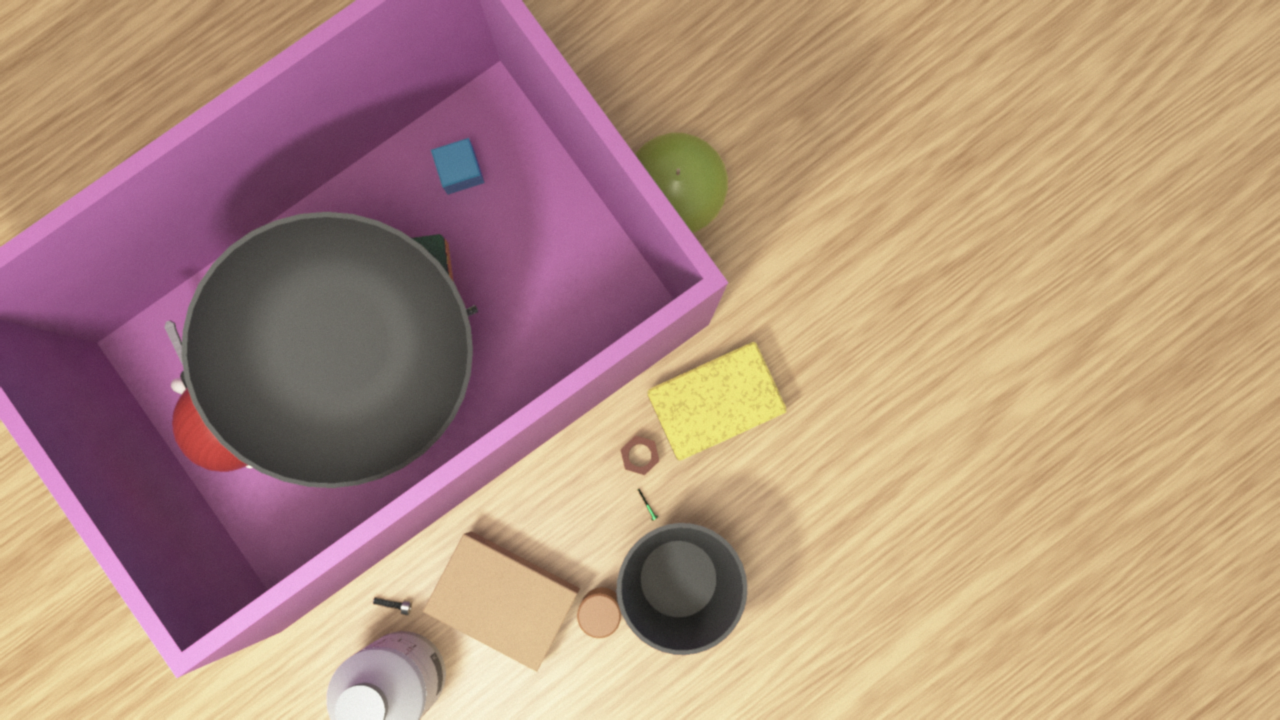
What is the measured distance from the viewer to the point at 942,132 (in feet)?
3.301

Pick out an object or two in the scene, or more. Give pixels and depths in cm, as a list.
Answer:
- bowl (327, 350): 86.2 cm
- sponge (716, 401): 96.1 cm

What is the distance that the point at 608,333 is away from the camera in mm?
991

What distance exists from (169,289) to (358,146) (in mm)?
174

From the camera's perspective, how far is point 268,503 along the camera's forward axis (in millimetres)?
980

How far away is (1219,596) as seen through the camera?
977 mm

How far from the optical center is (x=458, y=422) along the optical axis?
0.985 m

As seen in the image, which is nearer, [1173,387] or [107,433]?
[107,433]

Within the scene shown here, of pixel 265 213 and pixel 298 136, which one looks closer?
pixel 298 136

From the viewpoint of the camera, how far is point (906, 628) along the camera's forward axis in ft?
3.201

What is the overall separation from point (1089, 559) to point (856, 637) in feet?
0.583

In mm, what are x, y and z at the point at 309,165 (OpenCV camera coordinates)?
(-230, -136, 947)

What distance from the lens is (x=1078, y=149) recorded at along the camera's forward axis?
1005mm

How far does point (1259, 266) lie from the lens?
3.273ft

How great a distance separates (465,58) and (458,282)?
160 mm

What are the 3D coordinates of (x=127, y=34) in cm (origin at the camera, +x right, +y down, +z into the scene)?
(-38.2, -24.3, 101.3)

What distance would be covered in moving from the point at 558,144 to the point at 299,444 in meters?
0.299

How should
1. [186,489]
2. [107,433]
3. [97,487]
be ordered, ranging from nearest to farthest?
[97,487], [107,433], [186,489]
